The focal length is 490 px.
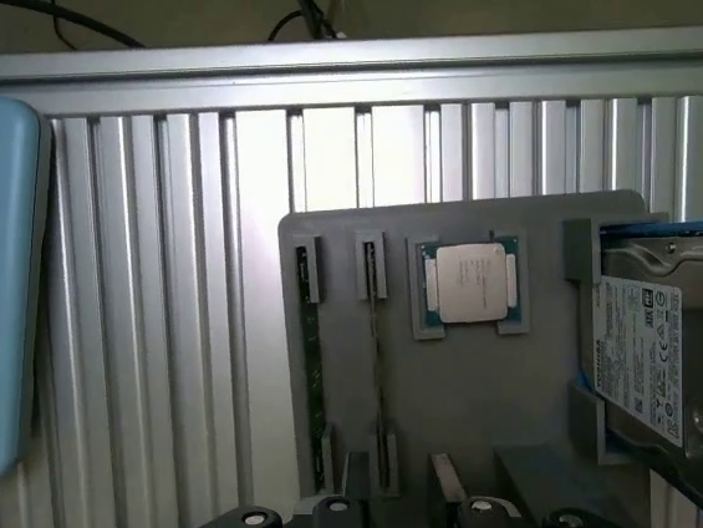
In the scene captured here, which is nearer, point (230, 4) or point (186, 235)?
point (186, 235)

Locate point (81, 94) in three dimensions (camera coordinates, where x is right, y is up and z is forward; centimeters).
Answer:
(-15.8, 9.9, 29.2)

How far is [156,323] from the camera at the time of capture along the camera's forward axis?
11.62 inches

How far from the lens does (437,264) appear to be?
0.266m

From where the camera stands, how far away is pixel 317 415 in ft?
0.906

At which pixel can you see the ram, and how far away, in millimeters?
(311, 367), 266 millimeters

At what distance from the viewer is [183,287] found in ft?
0.962

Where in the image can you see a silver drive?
(660, 353)

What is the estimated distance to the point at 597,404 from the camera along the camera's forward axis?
0.242 m

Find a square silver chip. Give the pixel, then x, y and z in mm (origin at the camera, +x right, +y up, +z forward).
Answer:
(473, 282), at (66, -10, 265)

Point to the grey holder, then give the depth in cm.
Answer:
(463, 402), 28.1 cm

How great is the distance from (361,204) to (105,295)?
164 mm

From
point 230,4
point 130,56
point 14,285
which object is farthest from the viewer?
point 230,4

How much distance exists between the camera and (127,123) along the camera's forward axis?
0.958 ft

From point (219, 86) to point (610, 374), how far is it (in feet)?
0.861

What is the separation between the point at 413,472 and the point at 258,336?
4.83 inches

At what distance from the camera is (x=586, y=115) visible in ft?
0.912

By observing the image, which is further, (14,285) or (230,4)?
(230,4)

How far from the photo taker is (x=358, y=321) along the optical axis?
0.282m

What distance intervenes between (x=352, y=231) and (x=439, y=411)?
0.117 m

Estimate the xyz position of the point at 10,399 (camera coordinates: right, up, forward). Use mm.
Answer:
(-185, -74, 264)
